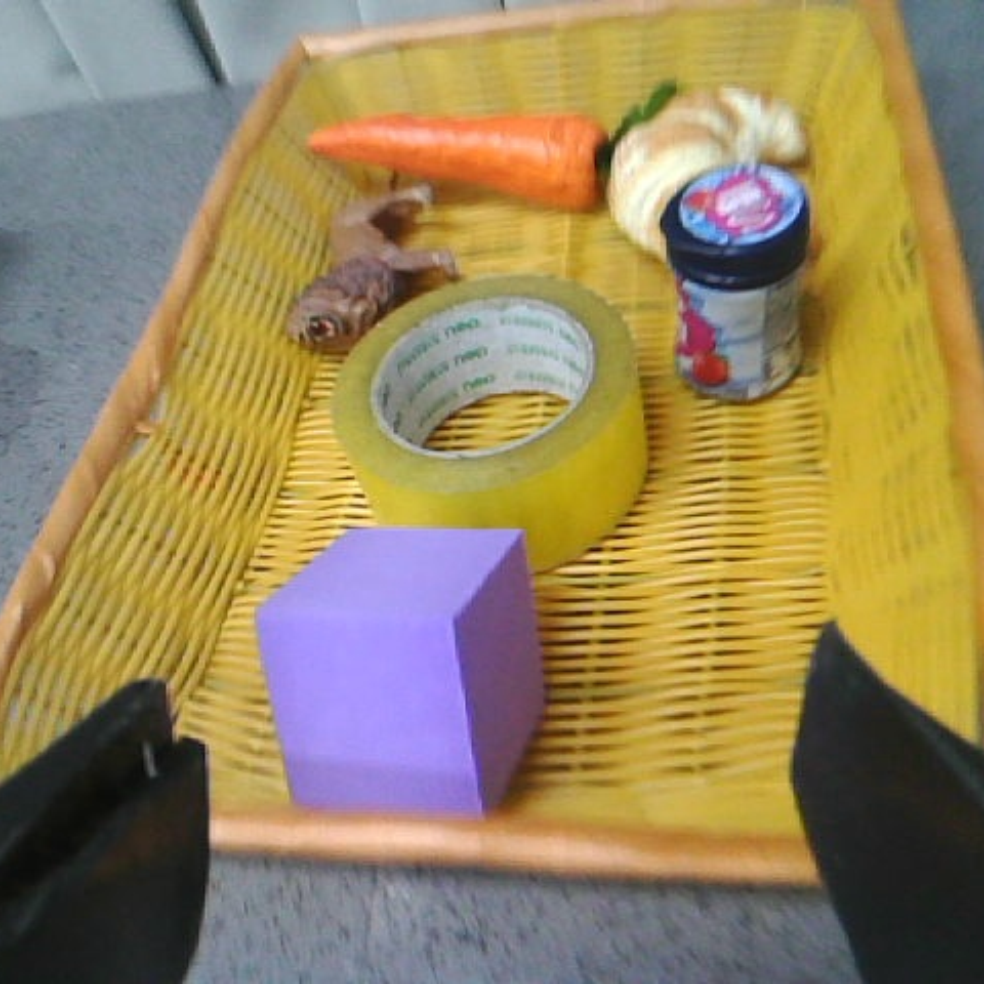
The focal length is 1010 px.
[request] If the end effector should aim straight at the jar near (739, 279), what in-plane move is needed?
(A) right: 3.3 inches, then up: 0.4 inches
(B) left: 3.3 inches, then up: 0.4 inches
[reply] (A)
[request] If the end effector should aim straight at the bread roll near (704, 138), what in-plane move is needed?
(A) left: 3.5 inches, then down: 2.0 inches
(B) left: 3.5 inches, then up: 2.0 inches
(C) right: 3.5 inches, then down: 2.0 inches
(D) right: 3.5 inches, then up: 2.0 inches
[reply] (D)
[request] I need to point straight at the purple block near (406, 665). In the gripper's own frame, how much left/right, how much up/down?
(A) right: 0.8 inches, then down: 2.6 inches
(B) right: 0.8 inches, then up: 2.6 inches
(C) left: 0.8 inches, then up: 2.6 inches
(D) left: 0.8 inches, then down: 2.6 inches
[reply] (D)
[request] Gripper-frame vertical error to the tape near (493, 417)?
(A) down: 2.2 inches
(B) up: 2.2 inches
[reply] (A)
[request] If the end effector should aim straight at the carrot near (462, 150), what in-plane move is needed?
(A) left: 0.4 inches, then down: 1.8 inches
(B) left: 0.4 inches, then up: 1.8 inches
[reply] (B)
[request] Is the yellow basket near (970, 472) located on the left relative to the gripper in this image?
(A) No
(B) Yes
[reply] (A)
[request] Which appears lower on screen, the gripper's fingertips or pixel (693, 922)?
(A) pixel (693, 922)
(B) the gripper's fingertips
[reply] (A)
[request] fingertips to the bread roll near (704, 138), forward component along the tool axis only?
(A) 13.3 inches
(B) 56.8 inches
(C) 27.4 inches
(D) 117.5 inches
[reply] (A)
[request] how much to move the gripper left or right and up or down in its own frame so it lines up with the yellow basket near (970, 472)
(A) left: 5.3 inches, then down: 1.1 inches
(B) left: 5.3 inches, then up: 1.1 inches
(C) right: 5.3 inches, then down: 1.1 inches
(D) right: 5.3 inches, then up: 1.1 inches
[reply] (C)
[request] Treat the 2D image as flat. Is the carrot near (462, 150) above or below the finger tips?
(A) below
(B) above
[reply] (B)
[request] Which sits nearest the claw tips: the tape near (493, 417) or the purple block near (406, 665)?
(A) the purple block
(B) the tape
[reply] (A)
